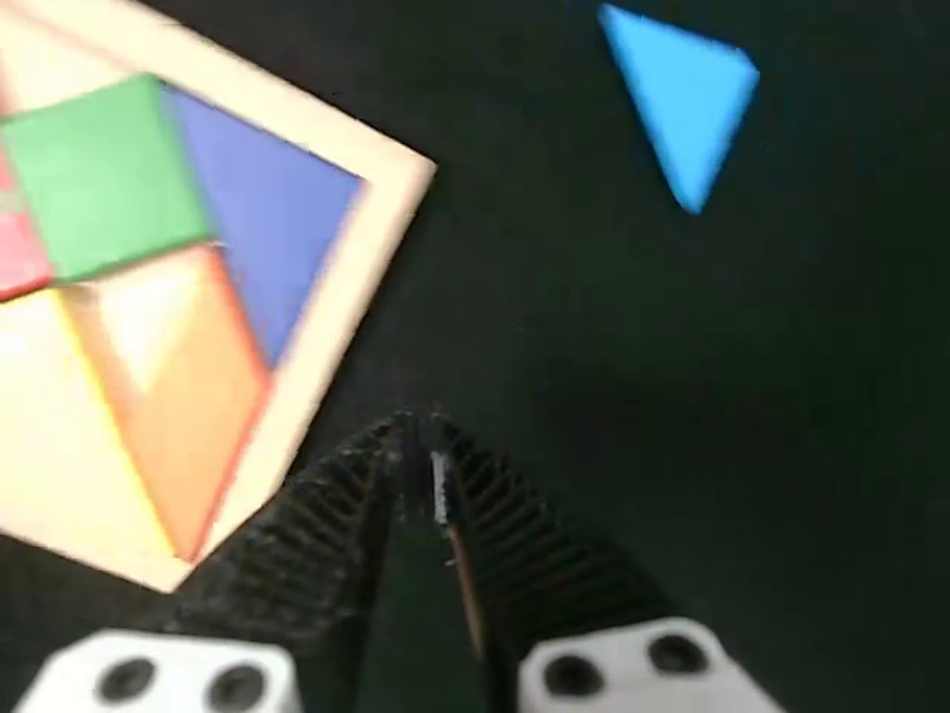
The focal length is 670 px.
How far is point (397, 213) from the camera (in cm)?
15.7
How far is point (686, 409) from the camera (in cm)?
17.4
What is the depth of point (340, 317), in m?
0.160
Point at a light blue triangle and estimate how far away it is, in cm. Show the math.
Location: (683, 91)
Edge pixels: (640, 113), (753, 64)
Size in pixels = √((753 - 640)² + (113 - 64)²) = 123 px
Actual size ≈ 2.9 cm
Depth = focal length × actual size / size in pixels = 670 × 2.9 / 123 = 15.8 cm
